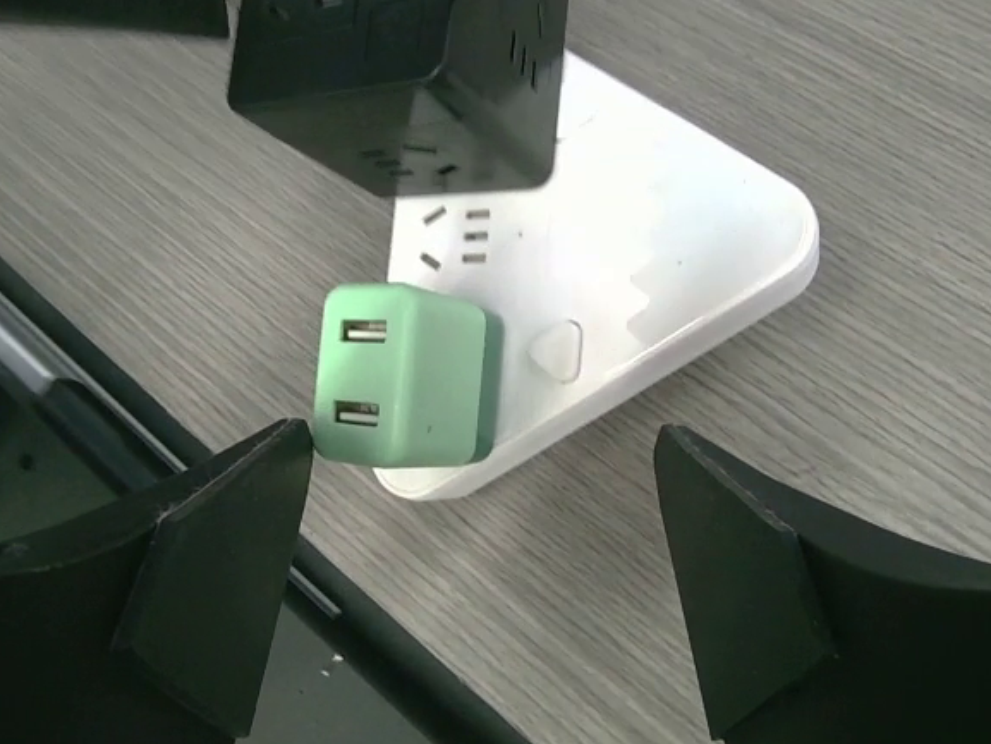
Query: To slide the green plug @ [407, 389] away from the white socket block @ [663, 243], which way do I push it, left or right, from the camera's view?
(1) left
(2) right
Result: 1
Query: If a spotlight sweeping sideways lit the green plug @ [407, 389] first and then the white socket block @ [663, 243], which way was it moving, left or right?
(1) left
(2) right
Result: 2
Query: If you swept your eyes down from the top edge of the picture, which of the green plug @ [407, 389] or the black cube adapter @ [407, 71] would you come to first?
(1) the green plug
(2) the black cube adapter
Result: 2
